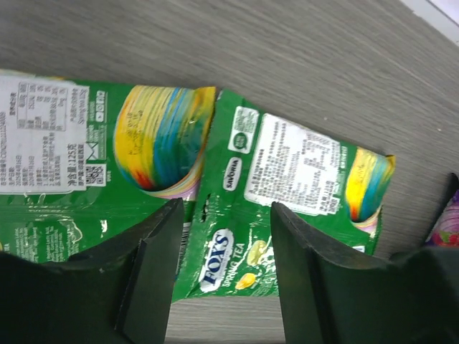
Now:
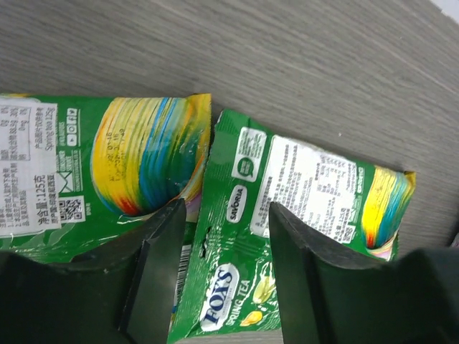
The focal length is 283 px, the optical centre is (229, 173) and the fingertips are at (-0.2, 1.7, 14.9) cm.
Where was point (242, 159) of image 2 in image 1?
[237, 134]
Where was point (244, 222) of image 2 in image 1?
[239, 190]
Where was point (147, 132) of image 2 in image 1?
[161, 115]
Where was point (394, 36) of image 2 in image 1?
[371, 32]
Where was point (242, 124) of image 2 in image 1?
[237, 103]
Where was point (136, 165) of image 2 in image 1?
[151, 142]
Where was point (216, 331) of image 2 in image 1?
[213, 292]
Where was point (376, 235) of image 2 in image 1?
[359, 209]
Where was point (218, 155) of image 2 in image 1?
[217, 134]
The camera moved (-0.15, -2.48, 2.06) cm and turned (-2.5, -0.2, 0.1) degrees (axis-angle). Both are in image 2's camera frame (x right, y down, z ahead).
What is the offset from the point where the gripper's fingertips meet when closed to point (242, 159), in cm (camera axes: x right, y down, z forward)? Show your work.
Same point in image 1: (237, 134)
Lens distortion: small
Without the rotation = (237, 134) rotated by (2.5, 0.2, -0.1) degrees = (238, 121)
Parallax in y = 121 - 159 = -38 px
Pixels from centre = 121 - 173 = -52 px
Depth = (focal length * move down - pixels from centre * move ahead) / parallax = (283 * (-2.48) - (-52) * 2.06) / (-38) = (-701.84 - (-107.12)) / (-38) = -594.72 / (-38) = 15.7 cm
Right of the camera = (x - centre x) * depth / focal length = (242 - 229) * 15.7 / 283 = 0.7 cm
Down from the camera = (y - centre y) * depth / focal length = (159 - 173) * 15.7 / 283 = -0.8 cm
Offset = (right, down, depth) - fingertips = (0.7, -0.8, 15.7) - (-0.2, 1.7, 14.9) = (0.9, -2.5, 0.8) cm
Between the fingers? no
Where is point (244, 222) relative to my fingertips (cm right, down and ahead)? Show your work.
Same point in image 1: (239, 190)
Lens distortion: small
Without the rotation = (239, 190) rotated by (2.5, 0.2, -0.1) degrees = (240, 178)
Parallax in y = 178 - 222 = -44 px
Pixels from centre = 178 - 173 = 5 px
Depth = (focal length * move down - pixels from centre * move ahead) / parallax = (283 * (-2.48) - 5 * 2.06) / (-44) = (-701.84 - 10.3) / (-44) = -712.14 / (-44) = 16.2 cm
Right of the camera = (x - centre x) * depth / focal length = (244 - 229) * 16.2 / 283 = 0.9 cm
Down from the camera = (y - centre y) * depth / focal length = (222 - 173) * 16.2 / 283 = 2.8 cm
Offset = (right, down, depth) - fingertips = (0.9, 2.8, 16.2) - (-0.2, 1.7, 14.9) = (1.1, 1.1, 1.3) cm
Between the fingers? maybe
